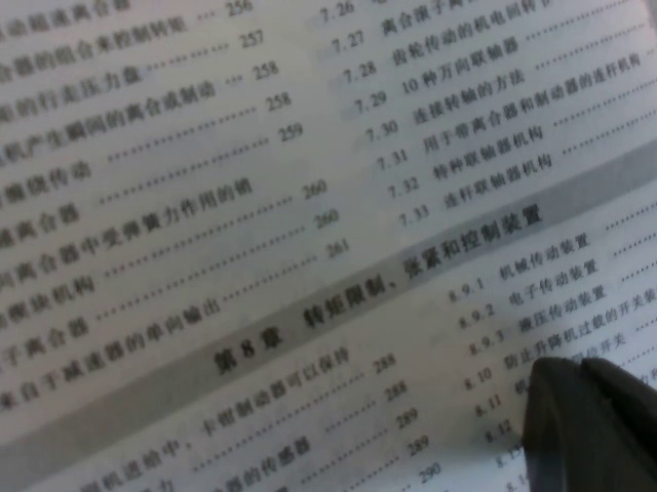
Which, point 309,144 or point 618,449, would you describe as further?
point 309,144

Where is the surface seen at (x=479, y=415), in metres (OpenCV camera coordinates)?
(0.033, 0.035, 0.132)

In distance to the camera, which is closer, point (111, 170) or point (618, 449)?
point (618, 449)

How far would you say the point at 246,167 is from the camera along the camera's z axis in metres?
0.12

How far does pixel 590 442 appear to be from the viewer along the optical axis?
0.08 meters

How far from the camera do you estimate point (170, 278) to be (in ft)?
0.38

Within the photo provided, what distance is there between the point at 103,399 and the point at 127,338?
12 millimetres

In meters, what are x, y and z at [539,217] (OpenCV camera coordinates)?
(0.047, -0.008, 0.138)

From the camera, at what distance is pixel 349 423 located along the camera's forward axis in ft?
0.40

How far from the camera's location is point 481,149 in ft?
0.44

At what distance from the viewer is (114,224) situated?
0.12 meters

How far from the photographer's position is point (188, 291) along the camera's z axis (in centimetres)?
11.3

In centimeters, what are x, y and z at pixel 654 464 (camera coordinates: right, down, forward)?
(4.0, 2.6, 7.7)

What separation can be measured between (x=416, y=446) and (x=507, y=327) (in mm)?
32

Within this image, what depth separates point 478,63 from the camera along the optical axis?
13.1 centimetres

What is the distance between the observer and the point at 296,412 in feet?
0.39

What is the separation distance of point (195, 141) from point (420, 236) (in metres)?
0.05

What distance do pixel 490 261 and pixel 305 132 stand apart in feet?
0.16

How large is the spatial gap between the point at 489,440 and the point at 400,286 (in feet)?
0.13

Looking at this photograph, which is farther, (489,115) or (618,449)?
(489,115)

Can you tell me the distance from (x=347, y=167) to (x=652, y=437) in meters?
0.07
